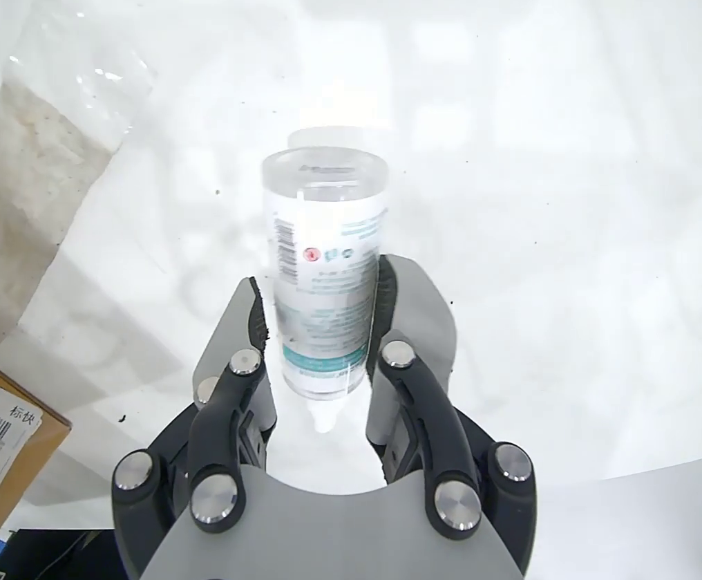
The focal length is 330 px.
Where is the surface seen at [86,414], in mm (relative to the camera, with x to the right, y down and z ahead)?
(-196, 92, 242)

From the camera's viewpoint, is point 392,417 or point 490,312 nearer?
point 392,417

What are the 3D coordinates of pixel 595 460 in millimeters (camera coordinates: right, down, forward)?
(165, 116, 219)

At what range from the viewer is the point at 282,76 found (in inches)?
4.03

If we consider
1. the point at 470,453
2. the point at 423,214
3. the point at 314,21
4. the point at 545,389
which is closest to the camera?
the point at 470,453

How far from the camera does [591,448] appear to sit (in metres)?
0.210

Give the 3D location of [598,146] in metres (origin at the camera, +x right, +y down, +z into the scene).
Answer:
(0.083, -0.048, 0.105)

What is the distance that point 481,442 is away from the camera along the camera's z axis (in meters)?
0.075

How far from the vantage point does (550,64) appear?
0.305 feet

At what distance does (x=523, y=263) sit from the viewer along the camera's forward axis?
0.135 meters

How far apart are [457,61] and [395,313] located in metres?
0.079

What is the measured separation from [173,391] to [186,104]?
174 mm

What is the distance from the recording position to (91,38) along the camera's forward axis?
0.099 metres

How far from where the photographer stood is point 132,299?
0.552ft

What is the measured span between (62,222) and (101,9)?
0.093m

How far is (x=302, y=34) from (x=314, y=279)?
0.075 meters

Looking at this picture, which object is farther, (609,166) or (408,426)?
(609,166)

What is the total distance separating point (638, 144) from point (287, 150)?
12.1 cm

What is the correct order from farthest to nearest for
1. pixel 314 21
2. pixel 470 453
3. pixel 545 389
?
pixel 545 389 → pixel 314 21 → pixel 470 453

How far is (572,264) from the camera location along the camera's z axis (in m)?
0.133

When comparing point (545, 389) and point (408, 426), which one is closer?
point (408, 426)

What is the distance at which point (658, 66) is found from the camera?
90 mm

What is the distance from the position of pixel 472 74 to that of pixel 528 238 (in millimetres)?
64
